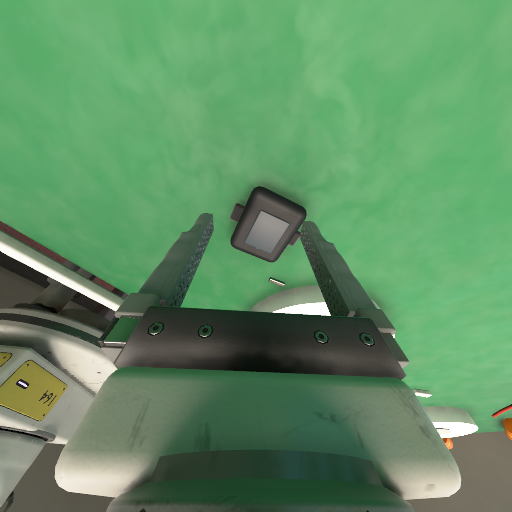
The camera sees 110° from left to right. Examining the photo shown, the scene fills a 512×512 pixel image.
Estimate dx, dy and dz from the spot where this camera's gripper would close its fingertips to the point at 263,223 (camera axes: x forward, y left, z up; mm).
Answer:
(38, -7, 9)

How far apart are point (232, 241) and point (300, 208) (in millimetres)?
91

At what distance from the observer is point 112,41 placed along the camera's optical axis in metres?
0.144

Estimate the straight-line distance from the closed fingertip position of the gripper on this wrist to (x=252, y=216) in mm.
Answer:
41

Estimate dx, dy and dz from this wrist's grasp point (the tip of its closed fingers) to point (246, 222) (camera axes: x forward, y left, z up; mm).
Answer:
(42, 13, 11)

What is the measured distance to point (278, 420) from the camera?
40mm

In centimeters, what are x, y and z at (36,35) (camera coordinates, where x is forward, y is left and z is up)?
(14.4, 17.6, 17.7)

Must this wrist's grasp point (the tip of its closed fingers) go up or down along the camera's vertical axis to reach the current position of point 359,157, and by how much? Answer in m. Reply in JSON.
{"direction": "up", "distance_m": 0.072}

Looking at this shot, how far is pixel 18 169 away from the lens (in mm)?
206

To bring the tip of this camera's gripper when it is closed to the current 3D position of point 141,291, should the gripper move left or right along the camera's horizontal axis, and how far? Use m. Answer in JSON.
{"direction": "left", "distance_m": 0.053}

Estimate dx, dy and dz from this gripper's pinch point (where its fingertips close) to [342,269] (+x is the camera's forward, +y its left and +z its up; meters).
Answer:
(-0.060, -0.049, -0.036)

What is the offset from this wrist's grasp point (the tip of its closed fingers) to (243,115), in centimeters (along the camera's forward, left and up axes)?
(0.2, 1.3, 10.3)

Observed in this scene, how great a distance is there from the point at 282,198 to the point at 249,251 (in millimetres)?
77

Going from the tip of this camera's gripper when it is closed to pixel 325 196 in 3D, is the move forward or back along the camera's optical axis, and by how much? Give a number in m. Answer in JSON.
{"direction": "forward", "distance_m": 0.042}

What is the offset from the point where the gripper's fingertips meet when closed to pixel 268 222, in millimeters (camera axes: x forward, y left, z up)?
(37, -13, 10)

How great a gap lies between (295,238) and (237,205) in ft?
0.278

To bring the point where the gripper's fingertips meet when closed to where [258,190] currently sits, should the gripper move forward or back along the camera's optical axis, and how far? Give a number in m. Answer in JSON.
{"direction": "forward", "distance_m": 0.024}

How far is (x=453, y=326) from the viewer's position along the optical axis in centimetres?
33.7

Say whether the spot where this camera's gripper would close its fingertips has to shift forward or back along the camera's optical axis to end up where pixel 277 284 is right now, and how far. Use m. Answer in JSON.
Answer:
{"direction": "forward", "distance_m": 0.121}

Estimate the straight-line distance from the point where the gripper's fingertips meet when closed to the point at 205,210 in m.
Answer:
0.092
